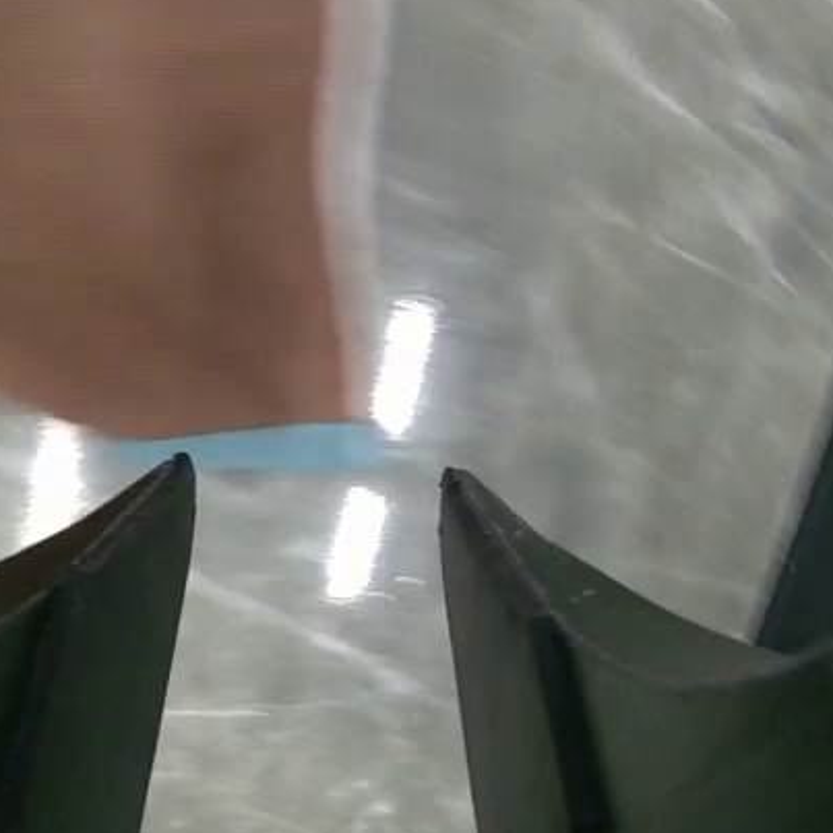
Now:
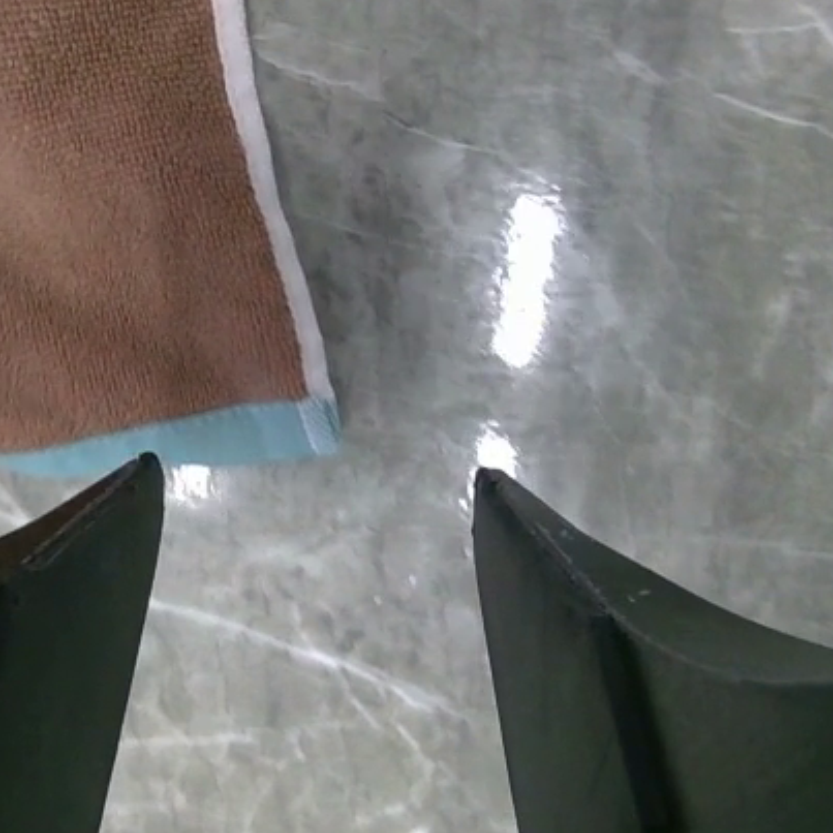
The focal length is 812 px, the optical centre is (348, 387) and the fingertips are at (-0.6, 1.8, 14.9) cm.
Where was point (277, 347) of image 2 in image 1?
[323, 376]
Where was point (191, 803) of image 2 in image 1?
[195, 773]
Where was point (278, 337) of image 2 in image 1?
[325, 367]
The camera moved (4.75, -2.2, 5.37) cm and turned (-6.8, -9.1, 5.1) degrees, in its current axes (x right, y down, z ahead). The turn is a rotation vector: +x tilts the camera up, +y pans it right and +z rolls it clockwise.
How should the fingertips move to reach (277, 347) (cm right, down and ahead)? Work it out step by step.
Same point in image 1: (323, 376)
Lens distortion: small
Corrected for the turn = (323, 376) rotated by (6.8, 9.1, -5.1) degrees = (448, 275)
Shift in x = 448 - 277 = 171 px
Pixels from centre = 448 - 348 = 100 px
Depth = (focal length * move right - pixels from centre * move ahead) / shift = (812 * 4.75 - 100 * 5.37) / 171 = (3857 - 537) / 171 = 3320 / 171 = 19.4 cm
Right of the camera = (x - centre x) * depth / focal length = (277 - 348) * 19.4 / 812 = -1.7 cm
Down from the camera = (y - centre y) * depth / focal length = (347 - 387) * 19.4 / 812 = -1.0 cm
From the fingertips = (right, down, depth) - fingertips = (-1.7, -1.0, 19.4) - (-0.6, 1.8, 14.9) = (-1.1, -2.8, 4.5) cm
Between the fingers? no
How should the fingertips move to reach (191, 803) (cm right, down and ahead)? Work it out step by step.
Same point in image 1: (195, 773)
Lens distortion: small
Corrected for the turn = (195, 773) rotated by (6.8, 9.1, -5.1) degrees = (358, 662)
Shift in x = 358 - 191 = 167 px
Pixels from centre = 358 - 348 = 10 px
Depth = (focal length * move right - pixels from centre * move ahead) / shift = (812 * 4.75 - 10 * 5.37) / 167 = (3857 - 53.7) / 167 = 3803.3 / 167 = 22.8 cm
Right of the camera: about -4.5 cm
Down from the camera: about 11.8 cm
From the fingertips = (right, down, depth) - fingertips = (-4.5, 11.8, 22.8) - (-0.6, 1.8, 14.9) = (-3.9, 10.0, 7.9) cm
Between the fingers? no
